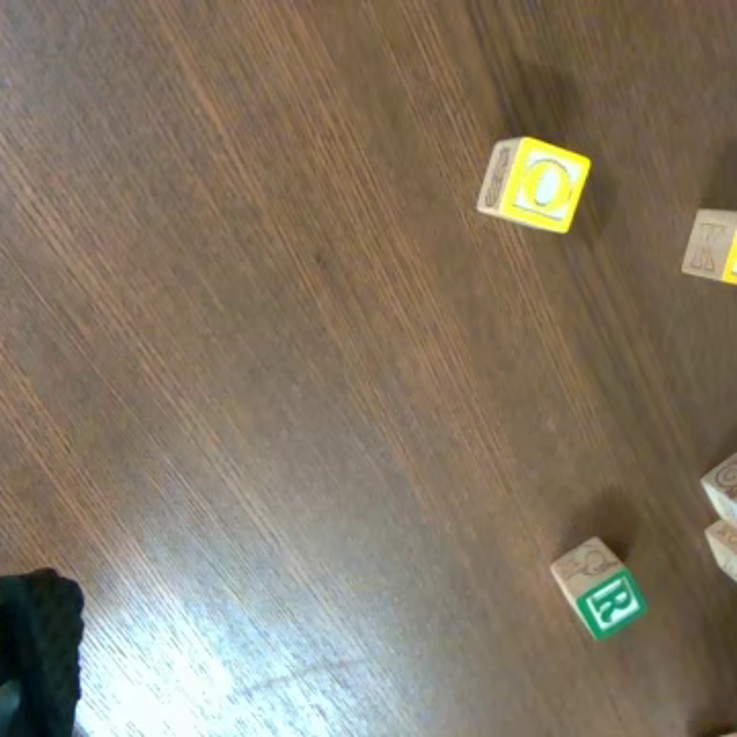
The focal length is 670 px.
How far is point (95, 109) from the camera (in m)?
0.247
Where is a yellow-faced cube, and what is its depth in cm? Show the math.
Pixel: (535, 181)
Endpoints: (487, 168), (578, 199)
Size in the image = sqrt((578 - 487)^2 + (199 - 168)^2) = 96 px
Physical size ≈ 3.9 cm
Distance = focal length * physical size / size in the image = 670 * 3.9 / 96 = 27.2 cm
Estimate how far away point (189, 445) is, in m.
0.289
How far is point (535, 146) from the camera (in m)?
0.253
